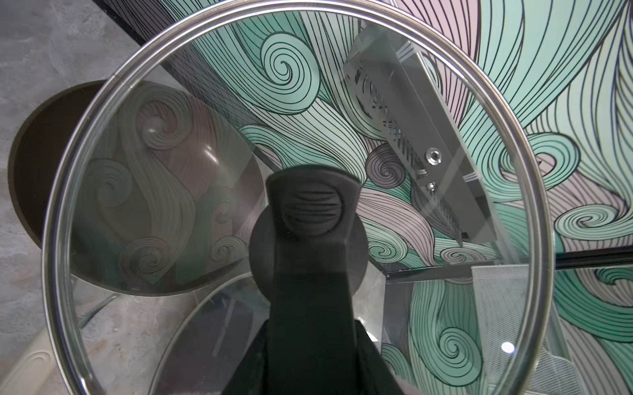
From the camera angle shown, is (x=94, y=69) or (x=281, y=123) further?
(x=281, y=123)

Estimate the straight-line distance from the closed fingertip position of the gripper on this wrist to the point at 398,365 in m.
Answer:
0.808

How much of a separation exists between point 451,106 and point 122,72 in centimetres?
46.3

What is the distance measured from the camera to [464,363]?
24.32 inches

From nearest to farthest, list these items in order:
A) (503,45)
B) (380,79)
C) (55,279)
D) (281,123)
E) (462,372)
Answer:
(55,279)
(380,79)
(503,45)
(281,123)
(462,372)

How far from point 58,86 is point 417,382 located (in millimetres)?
1023

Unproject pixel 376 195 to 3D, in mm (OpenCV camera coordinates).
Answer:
(181, -16, 621)

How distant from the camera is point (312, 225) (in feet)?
0.279

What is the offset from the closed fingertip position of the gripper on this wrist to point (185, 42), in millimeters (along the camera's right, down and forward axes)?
(-80, -145, 45)

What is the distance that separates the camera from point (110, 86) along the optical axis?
12.8cm

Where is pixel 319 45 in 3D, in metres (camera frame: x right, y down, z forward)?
(0.013, -0.266, 0.404)

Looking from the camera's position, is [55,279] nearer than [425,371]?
Yes

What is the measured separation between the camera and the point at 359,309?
2.257 feet

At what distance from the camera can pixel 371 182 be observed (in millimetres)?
595

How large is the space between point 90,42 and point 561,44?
743mm

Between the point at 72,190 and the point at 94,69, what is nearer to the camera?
the point at 72,190

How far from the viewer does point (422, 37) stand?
13.3 centimetres

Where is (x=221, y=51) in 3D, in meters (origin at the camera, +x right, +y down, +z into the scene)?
(-0.187, -0.289, 0.456)

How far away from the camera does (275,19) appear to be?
393mm

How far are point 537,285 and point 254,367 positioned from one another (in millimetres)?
162

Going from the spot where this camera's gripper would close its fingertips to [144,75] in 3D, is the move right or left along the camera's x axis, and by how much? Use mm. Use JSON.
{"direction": "left", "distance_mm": 104}

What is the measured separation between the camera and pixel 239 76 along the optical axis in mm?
482

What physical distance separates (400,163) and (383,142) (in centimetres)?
6.8

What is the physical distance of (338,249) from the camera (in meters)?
0.088

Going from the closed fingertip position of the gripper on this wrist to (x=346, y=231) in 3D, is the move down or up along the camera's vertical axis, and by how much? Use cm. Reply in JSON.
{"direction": "up", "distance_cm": 4.0}

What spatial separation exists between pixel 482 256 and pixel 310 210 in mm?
813

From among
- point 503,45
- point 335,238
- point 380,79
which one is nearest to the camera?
point 335,238
